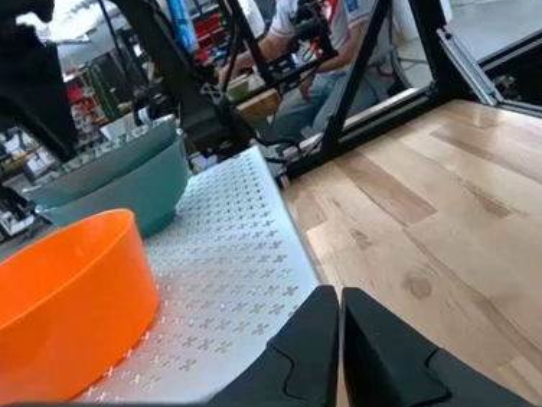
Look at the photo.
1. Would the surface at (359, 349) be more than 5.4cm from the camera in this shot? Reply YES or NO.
YES
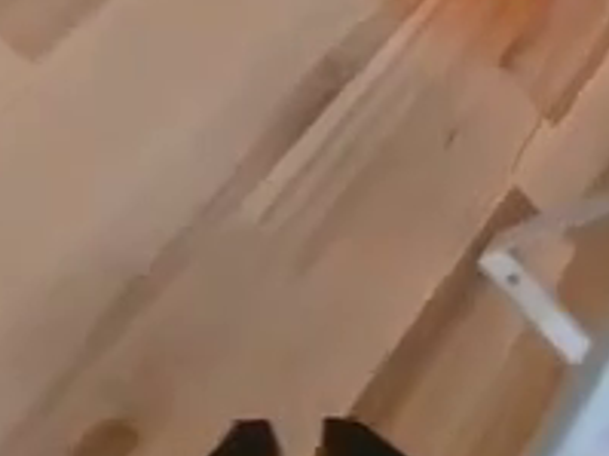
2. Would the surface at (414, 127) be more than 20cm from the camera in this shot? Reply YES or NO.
YES
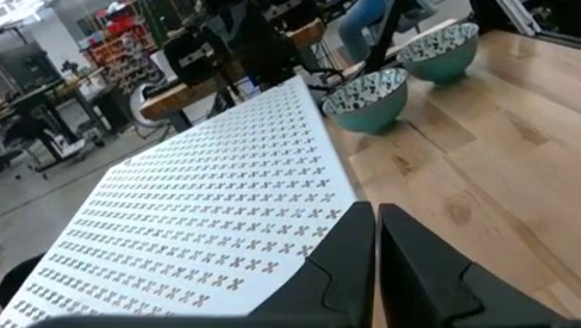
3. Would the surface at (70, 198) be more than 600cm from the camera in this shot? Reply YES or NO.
NO
